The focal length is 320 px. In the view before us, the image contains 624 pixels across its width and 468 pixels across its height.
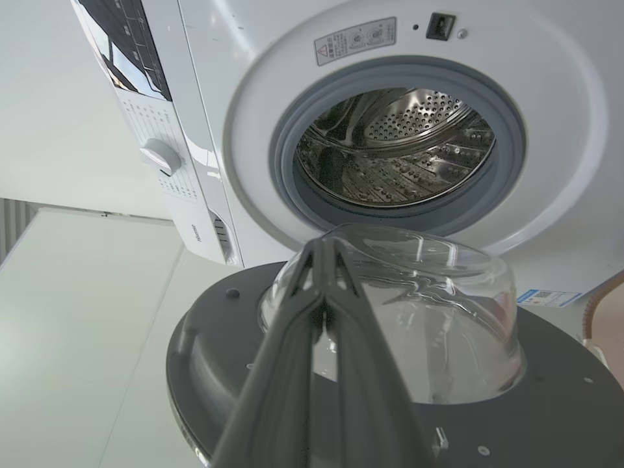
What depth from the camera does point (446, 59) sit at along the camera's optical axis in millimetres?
317

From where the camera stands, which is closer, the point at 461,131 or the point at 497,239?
the point at 497,239

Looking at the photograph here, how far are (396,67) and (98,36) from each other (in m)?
0.322

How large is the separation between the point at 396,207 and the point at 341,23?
374mm

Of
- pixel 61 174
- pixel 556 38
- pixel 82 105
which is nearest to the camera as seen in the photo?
pixel 556 38

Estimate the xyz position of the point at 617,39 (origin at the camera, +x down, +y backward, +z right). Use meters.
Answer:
(-0.172, -0.262, 0.270)

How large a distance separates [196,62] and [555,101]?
15.31 inches

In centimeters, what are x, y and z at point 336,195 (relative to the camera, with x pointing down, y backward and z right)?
(-7.4, -60.8, 4.6)

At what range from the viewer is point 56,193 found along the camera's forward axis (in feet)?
5.347

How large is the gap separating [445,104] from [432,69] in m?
0.458

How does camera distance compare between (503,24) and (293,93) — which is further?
(293,93)

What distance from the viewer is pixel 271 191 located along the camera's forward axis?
518 millimetres

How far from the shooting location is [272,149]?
0.442 metres

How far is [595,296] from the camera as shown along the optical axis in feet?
1.523

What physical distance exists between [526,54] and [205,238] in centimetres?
59.0

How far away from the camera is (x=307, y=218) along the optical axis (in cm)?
56.6

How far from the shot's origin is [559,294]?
646 millimetres

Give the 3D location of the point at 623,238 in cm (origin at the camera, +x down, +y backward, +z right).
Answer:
(0.7, -47.4, 48.6)

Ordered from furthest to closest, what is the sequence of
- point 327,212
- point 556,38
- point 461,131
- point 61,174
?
point 61,174, point 461,131, point 327,212, point 556,38

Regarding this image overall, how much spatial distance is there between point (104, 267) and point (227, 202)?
1.288 meters

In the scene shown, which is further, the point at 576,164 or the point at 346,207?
the point at 346,207

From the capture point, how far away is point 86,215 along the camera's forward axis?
1705mm

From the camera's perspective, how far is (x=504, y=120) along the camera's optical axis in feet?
1.191
